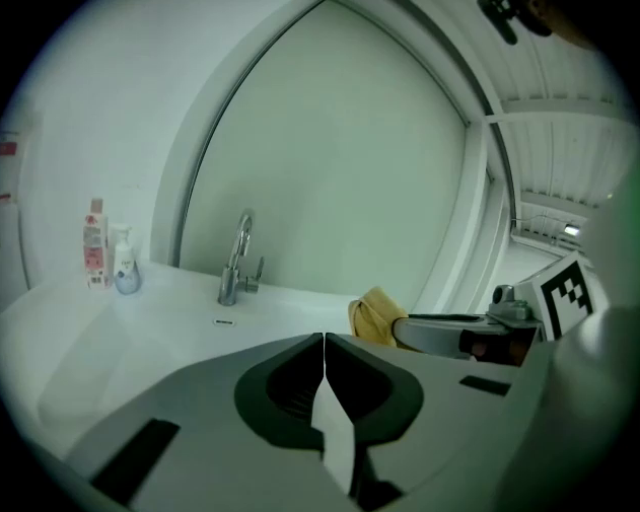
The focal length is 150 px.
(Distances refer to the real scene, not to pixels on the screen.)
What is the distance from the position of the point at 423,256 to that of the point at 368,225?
0.611 m

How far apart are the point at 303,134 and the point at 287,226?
14.79 inches

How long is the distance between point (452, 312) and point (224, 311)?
7.792 feet

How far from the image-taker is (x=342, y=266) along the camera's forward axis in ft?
2.462

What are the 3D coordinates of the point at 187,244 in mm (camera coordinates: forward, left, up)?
(467, 493, 42)

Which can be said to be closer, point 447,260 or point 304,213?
point 304,213

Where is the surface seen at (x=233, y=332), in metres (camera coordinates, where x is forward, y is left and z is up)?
(0.350, 0.227, -0.200)

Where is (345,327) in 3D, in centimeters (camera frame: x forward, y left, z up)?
(49.4, -8.7, -24.8)

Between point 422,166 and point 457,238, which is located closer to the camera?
point 422,166

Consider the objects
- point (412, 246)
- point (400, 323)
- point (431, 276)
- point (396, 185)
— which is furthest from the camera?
point (431, 276)

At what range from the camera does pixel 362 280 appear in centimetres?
83.0

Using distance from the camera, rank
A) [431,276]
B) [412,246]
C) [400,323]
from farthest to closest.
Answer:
[431,276] > [412,246] > [400,323]

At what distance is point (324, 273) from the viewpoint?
0.721 m

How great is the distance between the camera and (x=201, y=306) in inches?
12.68

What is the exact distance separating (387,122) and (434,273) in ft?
3.731

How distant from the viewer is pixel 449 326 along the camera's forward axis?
0.099m

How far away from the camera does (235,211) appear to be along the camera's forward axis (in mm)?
508

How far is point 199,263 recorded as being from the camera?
0.501 meters

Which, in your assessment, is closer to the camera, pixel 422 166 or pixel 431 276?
pixel 422 166

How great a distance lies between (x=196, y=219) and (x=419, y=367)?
2.177 ft

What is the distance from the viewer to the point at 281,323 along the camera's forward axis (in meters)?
0.408

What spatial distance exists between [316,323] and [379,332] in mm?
341

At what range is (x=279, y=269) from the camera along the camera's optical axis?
63.4 cm
